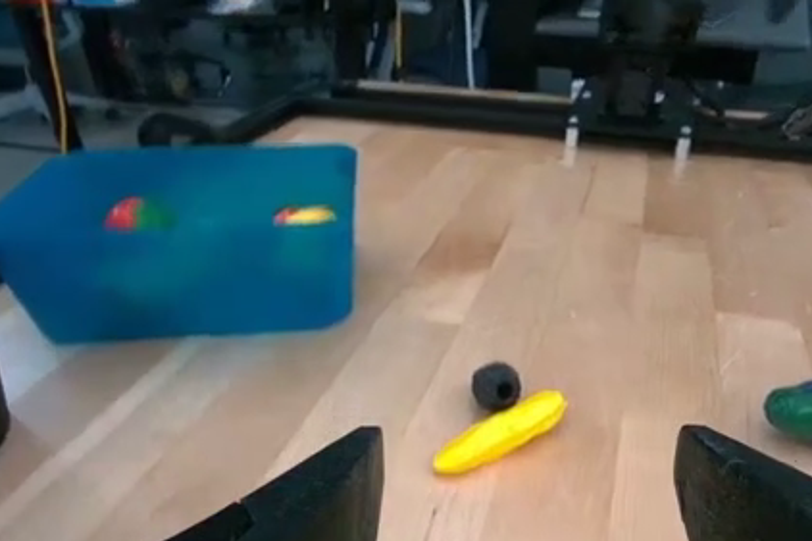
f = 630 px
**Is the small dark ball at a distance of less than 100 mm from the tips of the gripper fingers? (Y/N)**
N

